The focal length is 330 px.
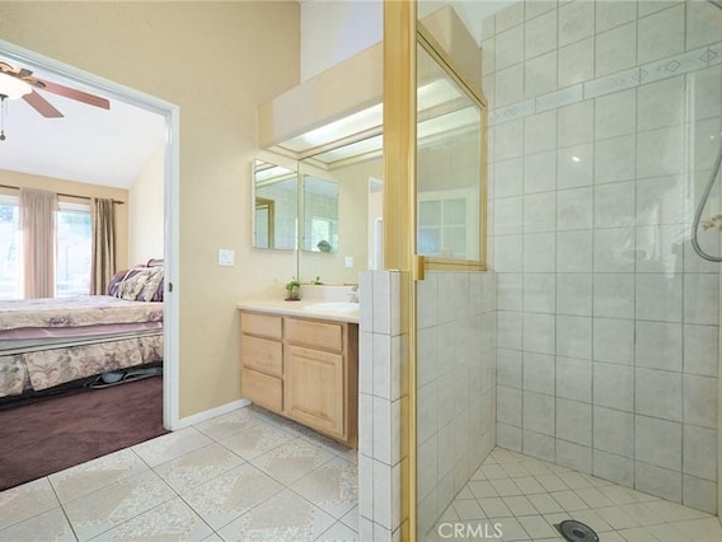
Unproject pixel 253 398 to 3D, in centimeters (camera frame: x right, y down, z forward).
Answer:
(-74, 88, 233)

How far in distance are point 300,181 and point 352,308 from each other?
130 cm

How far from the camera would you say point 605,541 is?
115cm

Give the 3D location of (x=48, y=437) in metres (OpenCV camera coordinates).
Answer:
(-1.85, 0.99, 2.05)

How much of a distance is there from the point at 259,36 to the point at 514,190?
231 centimetres

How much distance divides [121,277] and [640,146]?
5.38 metres

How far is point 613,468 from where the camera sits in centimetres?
148

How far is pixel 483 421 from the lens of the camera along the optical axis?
1679 mm

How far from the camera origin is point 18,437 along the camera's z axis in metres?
2.04

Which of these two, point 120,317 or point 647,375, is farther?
point 120,317

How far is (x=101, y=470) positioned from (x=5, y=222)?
503 centimetres

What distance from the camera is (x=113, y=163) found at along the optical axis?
505cm

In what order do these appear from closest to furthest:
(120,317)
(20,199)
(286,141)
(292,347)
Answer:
(292,347) < (286,141) < (120,317) < (20,199)

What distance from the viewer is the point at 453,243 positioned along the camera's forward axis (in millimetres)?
1506

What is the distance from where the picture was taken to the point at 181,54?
7.19ft

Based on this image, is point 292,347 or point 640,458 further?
point 292,347

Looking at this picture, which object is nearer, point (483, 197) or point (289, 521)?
point (289, 521)

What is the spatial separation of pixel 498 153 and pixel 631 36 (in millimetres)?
712

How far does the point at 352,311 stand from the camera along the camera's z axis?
77.7 inches

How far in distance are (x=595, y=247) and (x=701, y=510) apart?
1.14 m

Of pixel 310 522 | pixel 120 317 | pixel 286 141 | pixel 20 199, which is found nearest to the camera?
pixel 310 522

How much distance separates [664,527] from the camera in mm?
1221

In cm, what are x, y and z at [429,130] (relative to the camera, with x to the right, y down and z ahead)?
(27, -56, 131)
